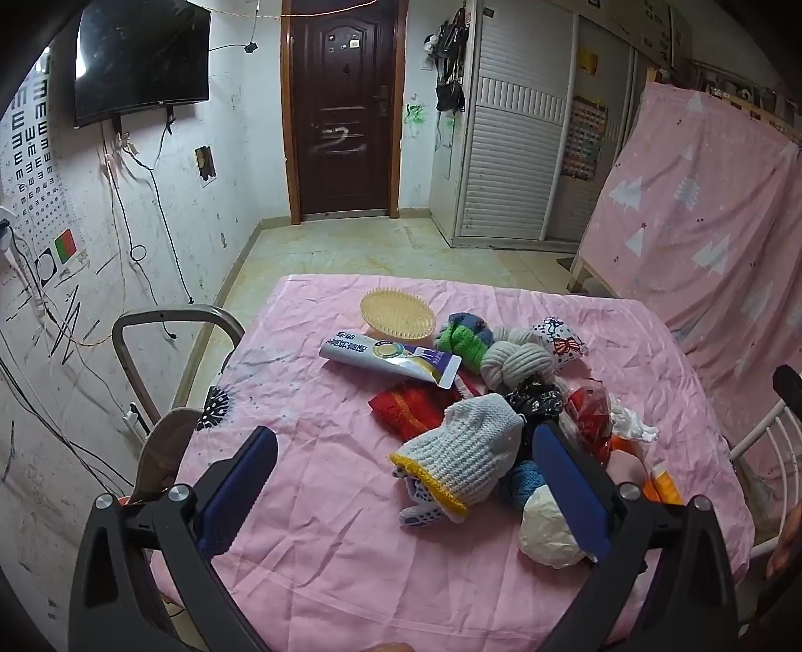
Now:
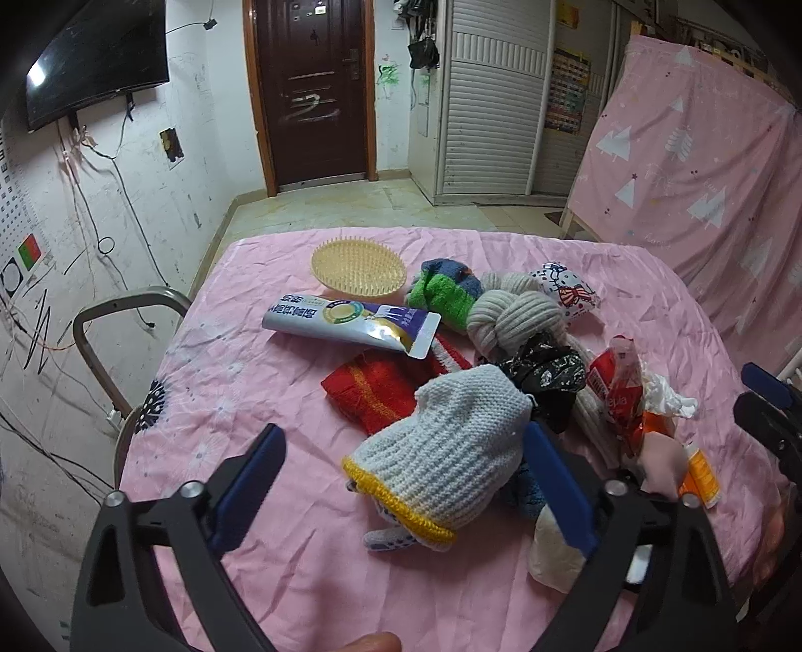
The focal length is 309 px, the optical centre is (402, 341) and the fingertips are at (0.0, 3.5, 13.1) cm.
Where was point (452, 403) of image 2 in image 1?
[470, 417]
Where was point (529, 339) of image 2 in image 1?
[525, 379]
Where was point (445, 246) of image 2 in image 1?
[466, 300]
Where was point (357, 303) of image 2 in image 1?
[398, 343]
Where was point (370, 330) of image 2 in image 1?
[409, 365]
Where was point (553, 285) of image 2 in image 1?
[549, 337]
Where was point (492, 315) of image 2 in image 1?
[500, 360]
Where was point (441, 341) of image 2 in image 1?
[461, 377]
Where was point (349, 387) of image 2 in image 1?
[392, 406]
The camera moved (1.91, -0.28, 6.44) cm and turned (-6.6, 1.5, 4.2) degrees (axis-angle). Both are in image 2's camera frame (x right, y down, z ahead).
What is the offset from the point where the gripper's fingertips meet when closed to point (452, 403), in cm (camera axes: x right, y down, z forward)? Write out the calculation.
Match in image 1: (470, 417)
Lens distortion: too large to triangulate
Depth ≈ 12.0 cm
Right of the camera = (x - centre x) * depth / focal length = (452 - 402) * 12.0 / 309 = 1.9 cm
Down from the camera = (y - centre y) * depth / focal length = (403 - 341) * 12.0 / 309 = 2.4 cm
Offset = (right, down, depth) - fingertips = (1.9, 2.4, 12.0) - (0.0, 3.5, 13.1) = (1.9, -1.1, -1.1) cm
Would the fingertips close on that exact spot? maybe
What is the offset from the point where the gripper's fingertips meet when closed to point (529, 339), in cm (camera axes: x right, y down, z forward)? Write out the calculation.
Match in image 1: (525, 379)
Lens distortion: too large to triangulate
Depth ≈ 16.2 cm
Right of the camera ≈ 7.1 cm
Down from the camera ≈ -0.1 cm
Offset = (right, down, depth) - fingertips = (7.1, -0.1, 16.2) - (0.0, 3.5, 13.1) = (7.1, -3.6, 3.1) cm
Would the fingertips close on that exact spot? no
